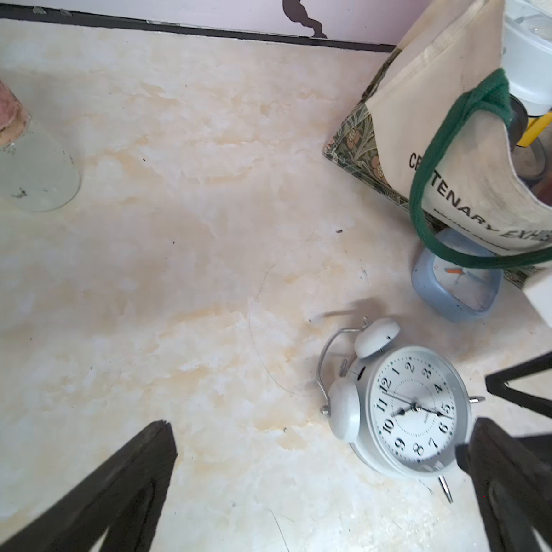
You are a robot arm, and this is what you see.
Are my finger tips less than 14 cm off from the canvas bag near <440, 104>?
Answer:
no
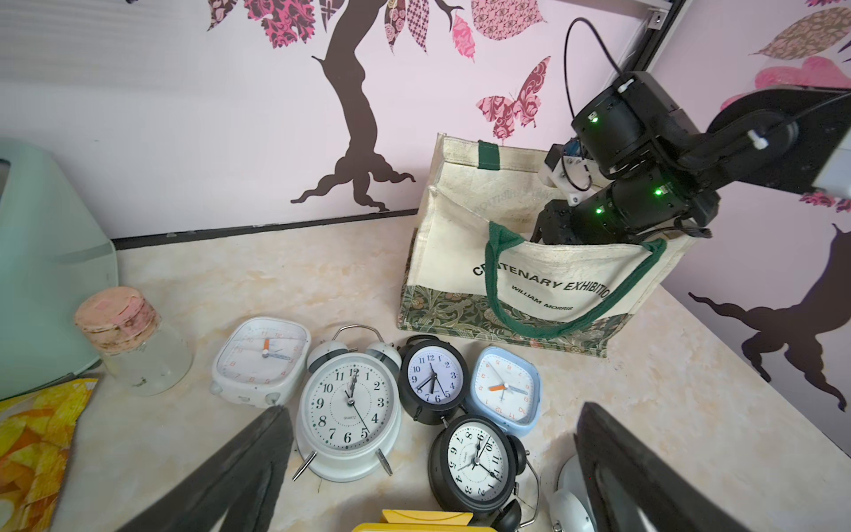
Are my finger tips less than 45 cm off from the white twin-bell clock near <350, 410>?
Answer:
yes
